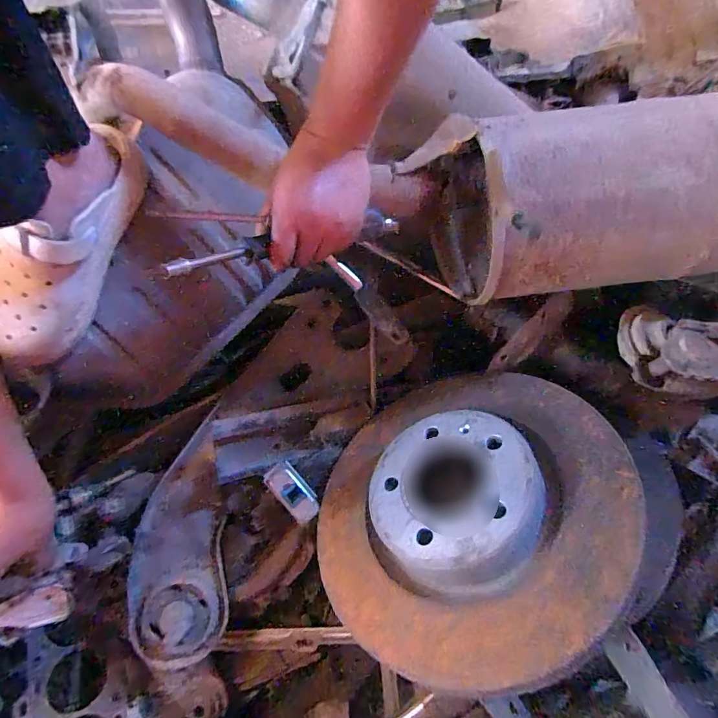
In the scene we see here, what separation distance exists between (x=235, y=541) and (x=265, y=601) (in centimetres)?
8.6

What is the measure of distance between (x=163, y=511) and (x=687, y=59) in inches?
62.40

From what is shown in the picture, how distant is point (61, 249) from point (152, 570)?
0.360 metres

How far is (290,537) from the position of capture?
1.783 feet

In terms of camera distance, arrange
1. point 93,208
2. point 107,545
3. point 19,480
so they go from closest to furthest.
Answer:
1. point 19,480
2. point 93,208
3. point 107,545

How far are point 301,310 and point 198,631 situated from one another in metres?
0.392

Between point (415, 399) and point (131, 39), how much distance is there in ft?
4.134

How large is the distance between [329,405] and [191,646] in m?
0.304

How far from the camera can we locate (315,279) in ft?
1.942

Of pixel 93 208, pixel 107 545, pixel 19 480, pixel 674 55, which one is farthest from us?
pixel 674 55

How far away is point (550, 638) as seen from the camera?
314 millimetres

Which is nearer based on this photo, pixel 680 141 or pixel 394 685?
pixel 680 141

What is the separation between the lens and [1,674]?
0.558 m

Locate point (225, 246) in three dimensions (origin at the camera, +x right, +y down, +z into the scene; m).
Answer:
(-0.157, -0.133, 0.525)

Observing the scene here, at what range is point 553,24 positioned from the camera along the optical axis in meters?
1.161

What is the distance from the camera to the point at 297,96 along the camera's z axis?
53.3cm

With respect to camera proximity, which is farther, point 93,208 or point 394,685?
point 394,685

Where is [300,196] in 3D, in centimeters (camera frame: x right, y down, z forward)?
(-4.8, -13.4, 36.9)

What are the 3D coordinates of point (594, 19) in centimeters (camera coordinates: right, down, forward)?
(58.9, -84.9, 111.6)

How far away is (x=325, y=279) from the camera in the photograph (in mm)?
594

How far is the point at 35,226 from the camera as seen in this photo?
391 millimetres

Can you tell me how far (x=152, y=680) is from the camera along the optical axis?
56.3 cm

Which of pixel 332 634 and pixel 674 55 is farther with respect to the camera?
pixel 674 55
